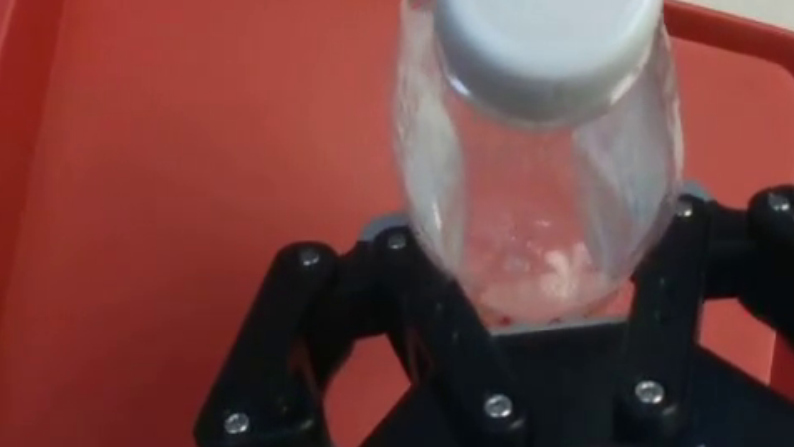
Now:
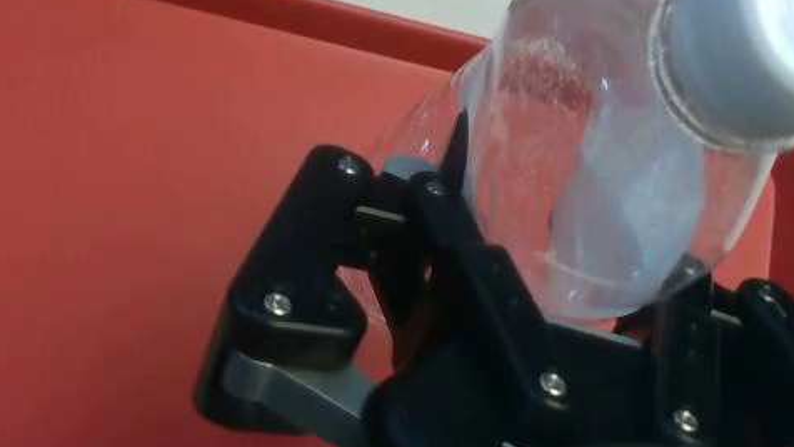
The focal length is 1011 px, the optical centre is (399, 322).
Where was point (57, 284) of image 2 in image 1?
[189, 180]
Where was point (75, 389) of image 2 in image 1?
[205, 269]
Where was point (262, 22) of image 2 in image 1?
out of view
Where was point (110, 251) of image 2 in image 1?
[232, 153]
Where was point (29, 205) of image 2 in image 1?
[165, 113]
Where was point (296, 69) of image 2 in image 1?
out of view
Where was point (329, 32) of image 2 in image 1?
out of view
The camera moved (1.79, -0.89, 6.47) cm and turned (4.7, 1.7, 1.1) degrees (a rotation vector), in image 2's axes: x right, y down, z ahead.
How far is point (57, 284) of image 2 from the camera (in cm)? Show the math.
In image 1: (189, 180)
Lens distortion: small
Without the rotation = (189, 180) rotated by (-4.7, -1.7, -1.1) degrees = (157, 267)
Shift in x = 157 - 57 = 100 px
Pixels from centre = 157 - 399 = -242 px
Depth = (focal length · move right - pixels from centre · move ahead) / shift = (1011 · 1.79 - (-242) · 6.47) / 100 = (1809.69 - (-1565.74)) / 100 = 3375.43 / 100 = 33.8 cm
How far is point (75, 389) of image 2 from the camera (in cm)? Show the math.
In image 1: (205, 269)
Lens distortion: small
Without the rotation = (205, 269) rotated by (-4.7, -1.7, -1.1) degrees = (174, 356)
Shift in x = 174 - 75 = 99 px
Pixels from centre = 174 - 399 = -225 px
Depth = (focal length · move right - pixels from centre · move ahead) / shift = (1011 · 1.79 - (-225) · 6.47) / 99 = (1809.69 - (-1455.75)) / 99 = 3265.44 / 99 = 33.0 cm
